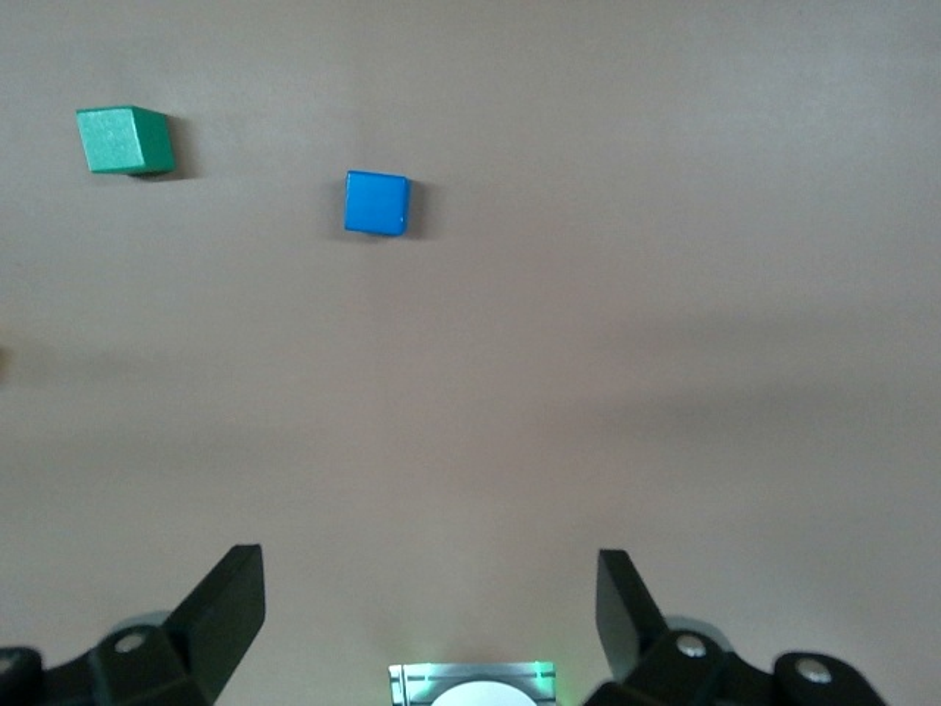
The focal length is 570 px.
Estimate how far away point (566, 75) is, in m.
0.492
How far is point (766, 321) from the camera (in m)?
0.536
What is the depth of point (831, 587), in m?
0.597
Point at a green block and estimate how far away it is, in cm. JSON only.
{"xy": [127, 138], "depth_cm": 48.4}
